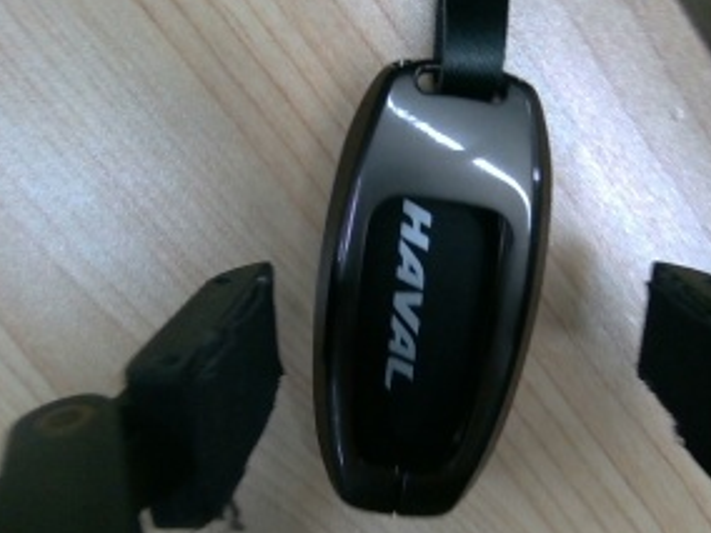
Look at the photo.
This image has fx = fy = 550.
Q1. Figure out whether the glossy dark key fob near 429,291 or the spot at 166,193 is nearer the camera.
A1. The glossy dark key fob near 429,291

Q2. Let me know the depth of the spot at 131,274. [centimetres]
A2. About 12.4cm

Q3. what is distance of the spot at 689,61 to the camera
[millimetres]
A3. About 104mm

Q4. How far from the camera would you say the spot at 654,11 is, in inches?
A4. About 4.1in

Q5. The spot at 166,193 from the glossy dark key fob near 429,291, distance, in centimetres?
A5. About 6.1cm

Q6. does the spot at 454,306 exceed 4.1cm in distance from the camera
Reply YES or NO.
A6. YES

